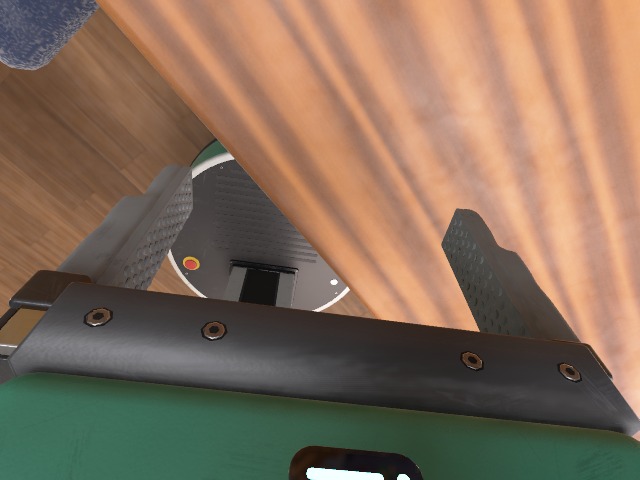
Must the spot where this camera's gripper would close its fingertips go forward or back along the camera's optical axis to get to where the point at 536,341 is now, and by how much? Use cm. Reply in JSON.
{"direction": "back", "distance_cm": 8.1}

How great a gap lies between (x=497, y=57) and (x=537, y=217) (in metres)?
0.200

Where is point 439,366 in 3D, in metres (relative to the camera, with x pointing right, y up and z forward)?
(0.023, -0.024, 0.073)

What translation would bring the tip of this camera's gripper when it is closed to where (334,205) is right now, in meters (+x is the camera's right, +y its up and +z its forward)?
(0.015, 0.027, 0.290)

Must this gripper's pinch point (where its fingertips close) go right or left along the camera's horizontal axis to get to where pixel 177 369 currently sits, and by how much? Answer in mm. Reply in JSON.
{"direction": "left", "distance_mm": 25}

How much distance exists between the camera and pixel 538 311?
0.367ft

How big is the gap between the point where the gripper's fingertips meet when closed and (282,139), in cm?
26.6

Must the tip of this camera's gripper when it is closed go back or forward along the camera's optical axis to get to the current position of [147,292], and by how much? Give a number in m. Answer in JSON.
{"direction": "back", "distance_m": 0.088}

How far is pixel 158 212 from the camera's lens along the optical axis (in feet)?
0.404

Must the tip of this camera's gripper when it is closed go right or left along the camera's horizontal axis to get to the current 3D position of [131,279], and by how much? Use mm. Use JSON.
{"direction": "left", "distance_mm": 54}

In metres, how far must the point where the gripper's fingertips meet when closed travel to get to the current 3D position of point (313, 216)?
0.300

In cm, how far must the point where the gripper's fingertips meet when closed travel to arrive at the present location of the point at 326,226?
30.7

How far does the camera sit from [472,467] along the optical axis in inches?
2.24

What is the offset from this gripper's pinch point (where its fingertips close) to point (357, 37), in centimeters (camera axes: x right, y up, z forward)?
(3.3, 17.4, 19.0)

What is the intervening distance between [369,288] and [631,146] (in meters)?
0.336

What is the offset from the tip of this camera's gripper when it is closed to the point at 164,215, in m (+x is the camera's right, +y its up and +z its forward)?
(-0.054, -0.006, -0.036)

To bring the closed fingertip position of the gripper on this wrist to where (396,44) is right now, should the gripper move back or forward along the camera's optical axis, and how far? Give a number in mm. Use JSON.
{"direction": "forward", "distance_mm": 193}

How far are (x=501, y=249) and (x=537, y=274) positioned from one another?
1.437 ft

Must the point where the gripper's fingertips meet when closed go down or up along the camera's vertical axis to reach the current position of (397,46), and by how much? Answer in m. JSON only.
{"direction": "up", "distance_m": 0.168}

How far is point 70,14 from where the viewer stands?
1.667 ft
